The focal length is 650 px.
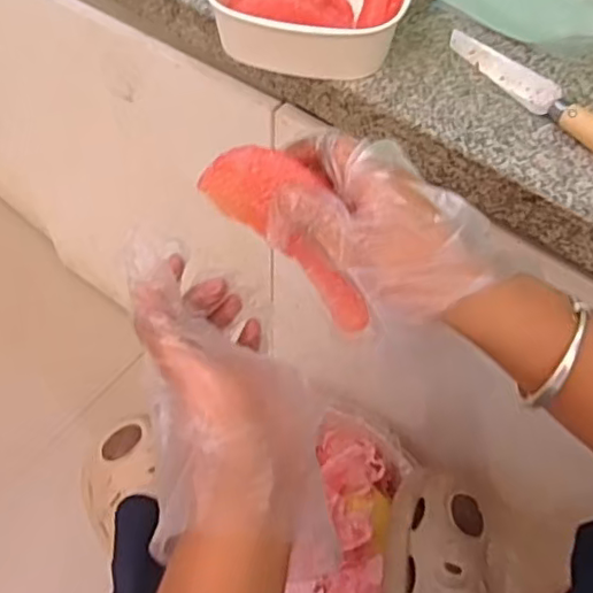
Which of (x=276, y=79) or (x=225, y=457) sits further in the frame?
(x=276, y=79)

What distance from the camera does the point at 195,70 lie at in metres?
0.603

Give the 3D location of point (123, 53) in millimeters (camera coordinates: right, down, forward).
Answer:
(-185, -260, 659)

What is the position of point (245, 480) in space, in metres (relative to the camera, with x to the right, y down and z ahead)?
(-0.020, 0.071, 0.286)

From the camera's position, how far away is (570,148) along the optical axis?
465 mm

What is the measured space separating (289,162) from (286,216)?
0.031 metres

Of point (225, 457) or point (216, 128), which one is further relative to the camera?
point (216, 128)

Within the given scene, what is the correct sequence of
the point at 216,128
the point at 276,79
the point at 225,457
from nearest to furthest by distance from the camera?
the point at 225,457, the point at 276,79, the point at 216,128

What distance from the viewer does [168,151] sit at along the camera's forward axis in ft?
2.358

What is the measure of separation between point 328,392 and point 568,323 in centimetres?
55.8

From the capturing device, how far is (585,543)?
601 mm

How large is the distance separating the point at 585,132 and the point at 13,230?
4.162ft

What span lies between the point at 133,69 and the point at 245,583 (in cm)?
53.6

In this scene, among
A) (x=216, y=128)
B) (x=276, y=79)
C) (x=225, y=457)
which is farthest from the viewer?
(x=216, y=128)

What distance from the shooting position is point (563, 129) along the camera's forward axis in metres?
0.467

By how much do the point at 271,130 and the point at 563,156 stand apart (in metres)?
0.264

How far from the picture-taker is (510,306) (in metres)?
0.301

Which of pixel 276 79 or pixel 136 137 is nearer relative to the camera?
pixel 276 79

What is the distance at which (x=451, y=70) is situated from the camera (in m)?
0.506

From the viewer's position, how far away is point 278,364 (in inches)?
13.42

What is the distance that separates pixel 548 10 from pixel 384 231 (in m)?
0.380

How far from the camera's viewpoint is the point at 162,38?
59.6cm

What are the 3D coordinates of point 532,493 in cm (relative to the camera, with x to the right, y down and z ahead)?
(27.7, 21.9, 82.2)
